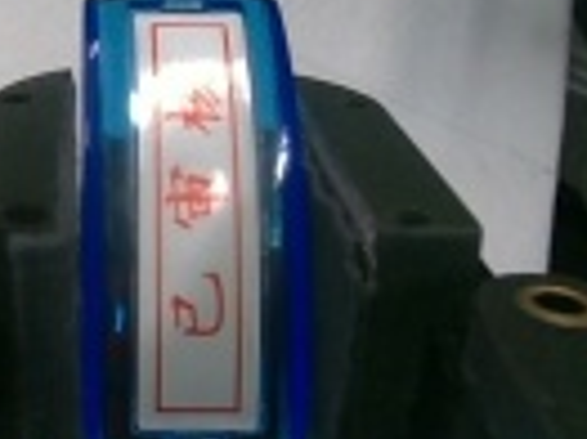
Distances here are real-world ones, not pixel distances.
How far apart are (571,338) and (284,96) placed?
0.039 metres

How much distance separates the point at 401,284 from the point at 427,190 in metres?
0.011

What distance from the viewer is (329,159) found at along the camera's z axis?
99 millimetres

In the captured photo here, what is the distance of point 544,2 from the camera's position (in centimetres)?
37.9

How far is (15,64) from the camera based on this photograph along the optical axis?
274 mm

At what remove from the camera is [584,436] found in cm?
6.7

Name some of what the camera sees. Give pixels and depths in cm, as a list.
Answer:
- blue rectangular stamp (190, 239): 9.7 cm

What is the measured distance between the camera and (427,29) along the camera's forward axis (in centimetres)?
34.8

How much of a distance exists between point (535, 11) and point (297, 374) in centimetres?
30.2

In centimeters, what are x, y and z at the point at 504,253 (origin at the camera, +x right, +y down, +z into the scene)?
(6.0, 1.0, 30.1)

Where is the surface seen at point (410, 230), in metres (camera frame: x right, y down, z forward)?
(0.009, 0.001, 0.086)

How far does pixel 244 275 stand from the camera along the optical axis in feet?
0.320

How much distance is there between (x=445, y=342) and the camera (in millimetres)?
88

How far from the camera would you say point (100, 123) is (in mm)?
99
